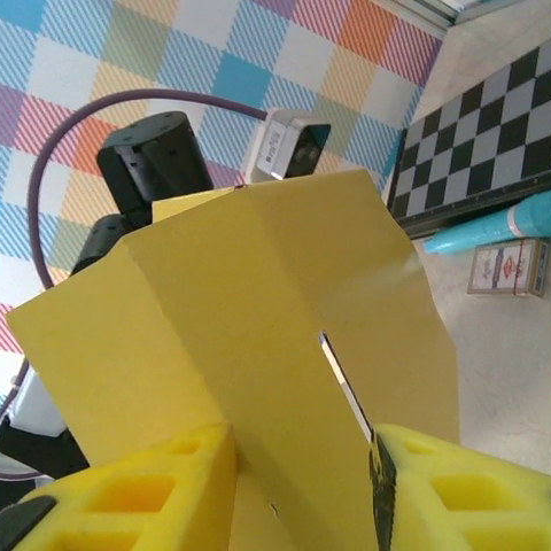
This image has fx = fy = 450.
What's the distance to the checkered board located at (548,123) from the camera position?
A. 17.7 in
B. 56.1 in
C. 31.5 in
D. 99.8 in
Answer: A. 17.7 in
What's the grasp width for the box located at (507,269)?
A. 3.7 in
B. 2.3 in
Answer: B. 2.3 in
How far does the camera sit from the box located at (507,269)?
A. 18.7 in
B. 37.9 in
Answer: A. 18.7 in
